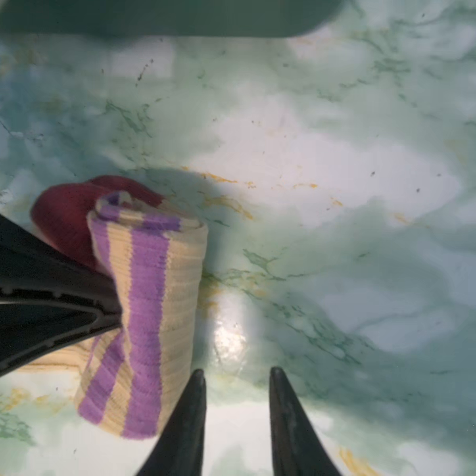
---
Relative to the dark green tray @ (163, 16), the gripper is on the right.
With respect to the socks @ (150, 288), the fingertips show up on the right side of the frame.
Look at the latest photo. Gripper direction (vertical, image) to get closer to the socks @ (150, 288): up.
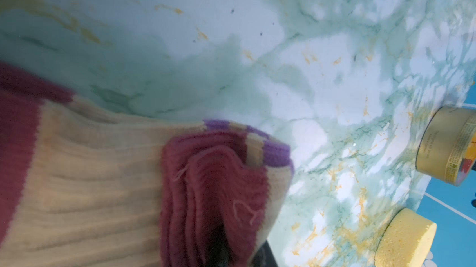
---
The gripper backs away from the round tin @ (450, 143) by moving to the left.
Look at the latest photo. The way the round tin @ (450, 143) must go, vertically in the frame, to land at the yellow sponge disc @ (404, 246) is down.
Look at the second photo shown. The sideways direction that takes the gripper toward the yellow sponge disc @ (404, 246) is right.
